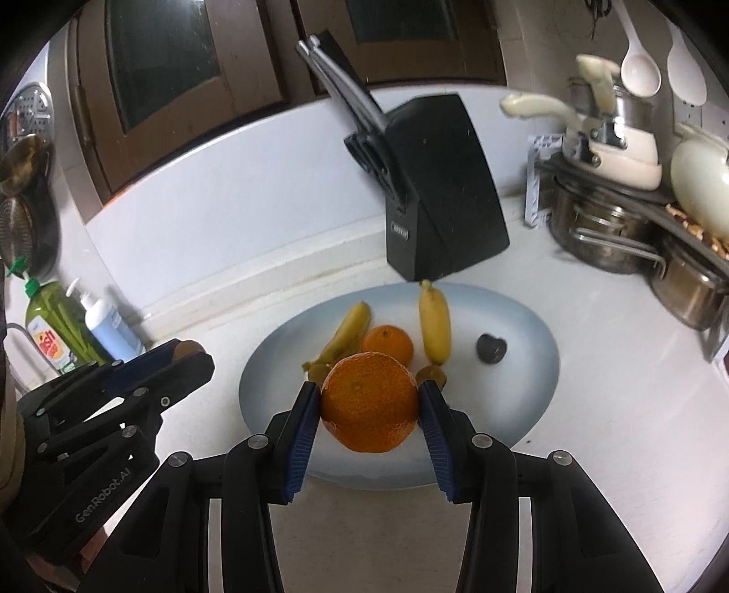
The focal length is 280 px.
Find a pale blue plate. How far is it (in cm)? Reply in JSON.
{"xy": [505, 398], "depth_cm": 21.6}
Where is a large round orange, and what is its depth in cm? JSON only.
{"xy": [368, 392], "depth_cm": 10.8}
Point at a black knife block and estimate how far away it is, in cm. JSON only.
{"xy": [446, 225], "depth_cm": 31.4}
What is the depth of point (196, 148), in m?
0.274
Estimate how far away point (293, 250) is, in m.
0.399
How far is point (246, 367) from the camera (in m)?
0.277
